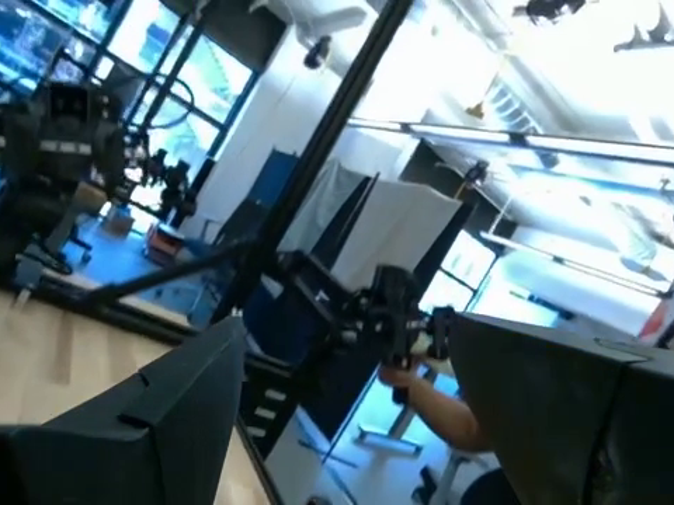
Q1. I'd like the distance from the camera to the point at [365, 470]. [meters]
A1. 3.45

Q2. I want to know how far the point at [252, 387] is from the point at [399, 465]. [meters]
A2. 3.55

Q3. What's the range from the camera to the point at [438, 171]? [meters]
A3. 4.89

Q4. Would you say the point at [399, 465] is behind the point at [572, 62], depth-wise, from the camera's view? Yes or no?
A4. Yes.

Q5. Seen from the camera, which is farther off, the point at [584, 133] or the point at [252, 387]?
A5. point at [584, 133]

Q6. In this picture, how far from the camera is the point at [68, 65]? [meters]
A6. 3.85

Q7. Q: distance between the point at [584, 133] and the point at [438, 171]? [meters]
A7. 1.48

